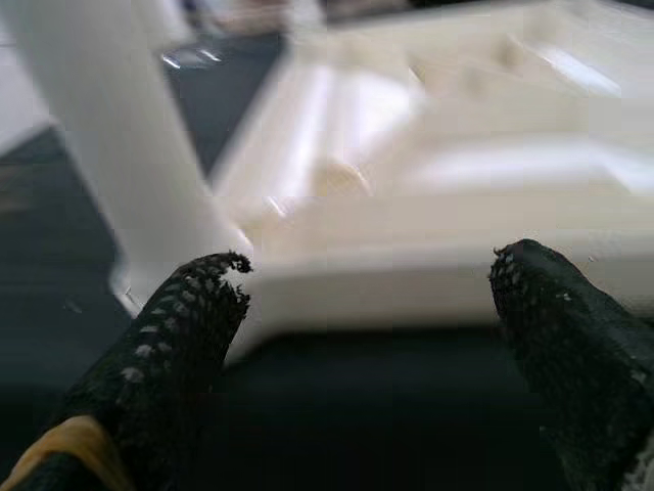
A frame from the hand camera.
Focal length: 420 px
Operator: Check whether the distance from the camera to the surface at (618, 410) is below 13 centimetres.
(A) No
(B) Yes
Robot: (B)
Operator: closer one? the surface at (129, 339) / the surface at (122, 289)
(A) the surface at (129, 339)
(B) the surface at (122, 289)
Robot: (A)
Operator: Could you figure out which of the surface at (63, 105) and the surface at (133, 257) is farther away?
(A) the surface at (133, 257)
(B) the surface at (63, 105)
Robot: (A)
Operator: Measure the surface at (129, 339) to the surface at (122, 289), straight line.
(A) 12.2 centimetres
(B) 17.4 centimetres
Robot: (A)
